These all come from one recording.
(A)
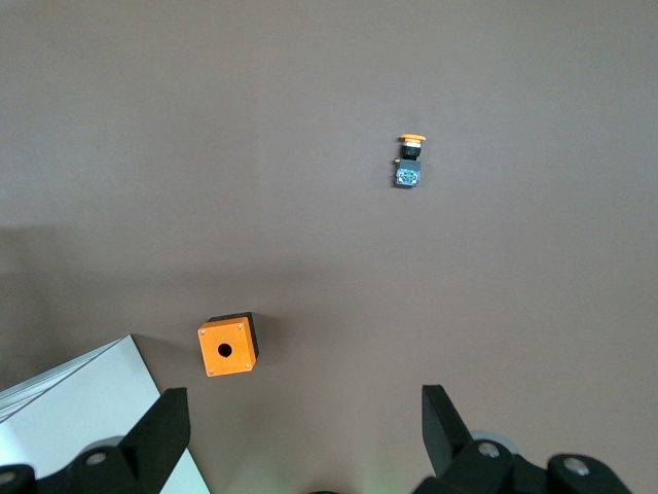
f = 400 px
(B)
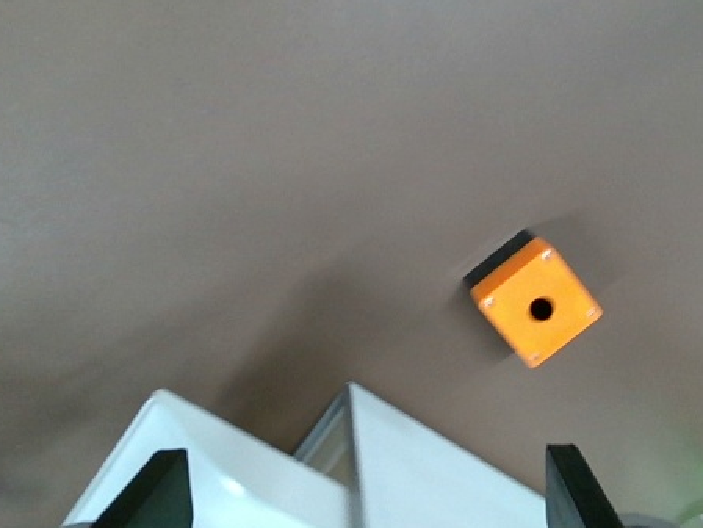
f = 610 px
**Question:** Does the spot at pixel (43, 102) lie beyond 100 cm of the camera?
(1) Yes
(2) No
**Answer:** 2

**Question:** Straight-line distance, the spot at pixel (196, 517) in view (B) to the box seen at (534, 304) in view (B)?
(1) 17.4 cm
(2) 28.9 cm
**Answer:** 2

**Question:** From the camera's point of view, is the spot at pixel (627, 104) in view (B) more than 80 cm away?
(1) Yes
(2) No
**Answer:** 2

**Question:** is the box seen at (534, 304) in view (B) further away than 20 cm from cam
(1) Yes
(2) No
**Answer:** 1

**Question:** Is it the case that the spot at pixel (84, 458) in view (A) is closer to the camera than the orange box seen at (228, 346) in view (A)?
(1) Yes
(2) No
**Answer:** 1

